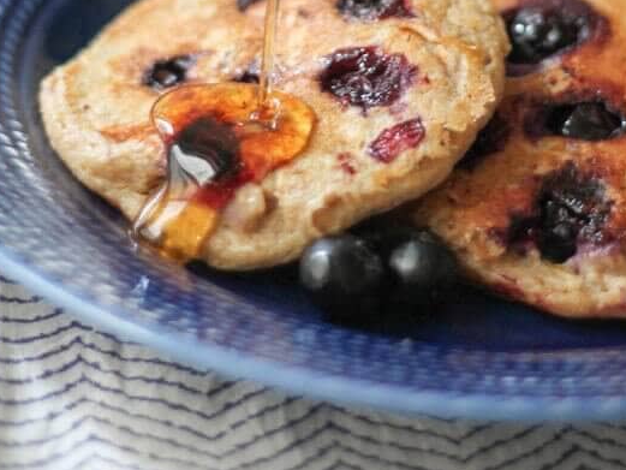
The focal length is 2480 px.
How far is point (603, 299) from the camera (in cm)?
46.6
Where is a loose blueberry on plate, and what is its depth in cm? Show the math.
Pixel: (344, 277)
Edge pixels: (314, 242), (374, 313)
Apparent span = sqrt((374 - 314)**2 + (313 - 242)**2) = 93 px
Physical span ~ 1.7 cm
Depth = focal length * physical span / apparent span = 2480 * 1.7 / 93 = 45.3 cm
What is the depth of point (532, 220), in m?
0.477
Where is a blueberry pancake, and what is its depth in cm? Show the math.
Pixel: (332, 57)
Edge pixels: (45, 123), (502, 60)
Apparent span = sqrt((502 - 45)**2 + (123 - 60)**2) = 461 px
Physical span ~ 9.2 cm
Depth = focal length * physical span / apparent span = 2480 * 9.2 / 461 = 49.5 cm
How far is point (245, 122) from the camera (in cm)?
48.1
